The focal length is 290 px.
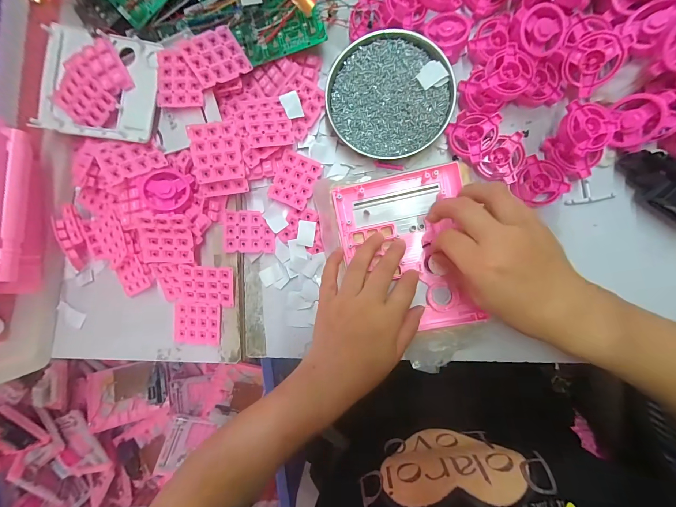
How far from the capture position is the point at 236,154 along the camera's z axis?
306 millimetres

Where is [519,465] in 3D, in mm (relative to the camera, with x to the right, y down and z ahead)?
(128, 150, 202)

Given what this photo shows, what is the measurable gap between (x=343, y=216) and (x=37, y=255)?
377mm

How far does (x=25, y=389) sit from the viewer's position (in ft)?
2.101

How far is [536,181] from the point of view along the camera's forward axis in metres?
0.311

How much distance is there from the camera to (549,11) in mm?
285

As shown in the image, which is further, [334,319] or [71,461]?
[71,461]

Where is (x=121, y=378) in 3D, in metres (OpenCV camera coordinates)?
(-0.534, 0.307, 0.706)

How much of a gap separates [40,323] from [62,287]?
0.170ft

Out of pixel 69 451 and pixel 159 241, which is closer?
pixel 159 241

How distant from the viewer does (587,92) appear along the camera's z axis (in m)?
0.294

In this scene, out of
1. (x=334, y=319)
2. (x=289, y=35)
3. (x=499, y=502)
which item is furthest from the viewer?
(x=289, y=35)

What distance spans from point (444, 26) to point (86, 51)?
0.377 meters

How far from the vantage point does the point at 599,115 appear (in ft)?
0.935

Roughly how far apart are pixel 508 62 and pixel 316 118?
0.206m

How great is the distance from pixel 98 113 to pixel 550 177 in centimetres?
49.4

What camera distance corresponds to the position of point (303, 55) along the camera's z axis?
331 millimetres

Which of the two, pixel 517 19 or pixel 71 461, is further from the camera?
pixel 71 461

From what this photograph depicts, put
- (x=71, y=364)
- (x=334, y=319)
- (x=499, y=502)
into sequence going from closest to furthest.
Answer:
(x=499, y=502) → (x=334, y=319) → (x=71, y=364)

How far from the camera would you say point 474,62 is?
32.3 centimetres

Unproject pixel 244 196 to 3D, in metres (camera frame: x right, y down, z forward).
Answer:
(-0.117, -0.071, 0.359)

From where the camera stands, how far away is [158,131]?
322 mm

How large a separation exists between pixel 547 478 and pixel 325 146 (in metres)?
0.353
